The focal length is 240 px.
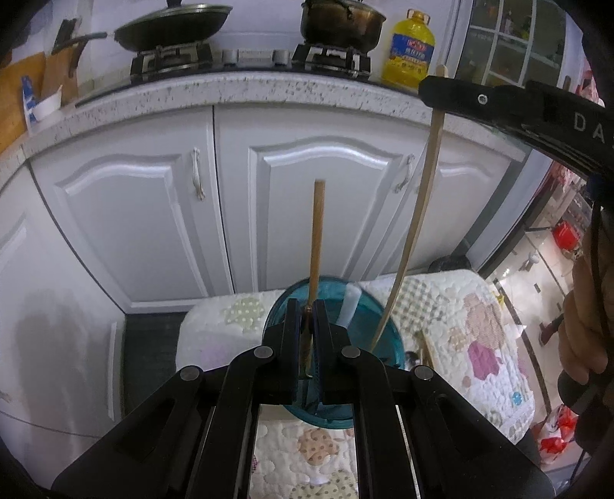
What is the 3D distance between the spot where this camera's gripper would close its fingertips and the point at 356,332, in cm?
10.6

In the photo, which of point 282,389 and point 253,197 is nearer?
point 282,389

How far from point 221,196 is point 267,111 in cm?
19.5

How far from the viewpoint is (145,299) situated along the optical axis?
65.6 cm

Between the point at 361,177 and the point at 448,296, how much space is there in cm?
30.8

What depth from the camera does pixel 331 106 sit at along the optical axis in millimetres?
352

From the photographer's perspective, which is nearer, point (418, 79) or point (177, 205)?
point (177, 205)

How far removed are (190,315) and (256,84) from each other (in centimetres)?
35.0

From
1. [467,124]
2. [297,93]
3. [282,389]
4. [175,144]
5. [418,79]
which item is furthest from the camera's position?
[418,79]

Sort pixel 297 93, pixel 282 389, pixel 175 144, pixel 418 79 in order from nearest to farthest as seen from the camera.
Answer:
pixel 282 389 → pixel 297 93 → pixel 175 144 → pixel 418 79

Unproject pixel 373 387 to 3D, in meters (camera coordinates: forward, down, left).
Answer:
(0.062, 0.042, -0.022)

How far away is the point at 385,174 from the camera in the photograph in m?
0.498

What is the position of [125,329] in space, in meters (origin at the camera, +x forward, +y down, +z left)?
(0.674, 0.296, 0.674)

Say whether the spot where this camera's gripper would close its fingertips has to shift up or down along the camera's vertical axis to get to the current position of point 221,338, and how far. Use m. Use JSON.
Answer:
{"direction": "down", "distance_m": 0.081}

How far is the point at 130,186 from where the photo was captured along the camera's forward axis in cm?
35.9

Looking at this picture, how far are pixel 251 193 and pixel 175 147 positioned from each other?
181 millimetres

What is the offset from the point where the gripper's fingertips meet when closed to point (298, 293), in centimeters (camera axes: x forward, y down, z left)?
(5.6, -0.1, 0.4)

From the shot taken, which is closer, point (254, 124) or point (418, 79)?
point (254, 124)

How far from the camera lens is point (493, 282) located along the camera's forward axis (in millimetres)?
1106

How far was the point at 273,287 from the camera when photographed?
0.750m

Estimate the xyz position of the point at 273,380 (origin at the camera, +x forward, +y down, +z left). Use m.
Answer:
(0.070, 0.043, 0.010)

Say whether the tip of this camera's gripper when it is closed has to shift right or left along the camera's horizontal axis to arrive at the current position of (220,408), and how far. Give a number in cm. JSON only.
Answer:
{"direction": "left", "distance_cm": 2.3}

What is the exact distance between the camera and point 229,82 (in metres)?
0.266

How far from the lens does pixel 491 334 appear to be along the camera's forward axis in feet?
1.069

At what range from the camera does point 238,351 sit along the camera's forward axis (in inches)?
10.99

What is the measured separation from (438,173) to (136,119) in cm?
67.8

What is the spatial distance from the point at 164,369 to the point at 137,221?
53.3 centimetres
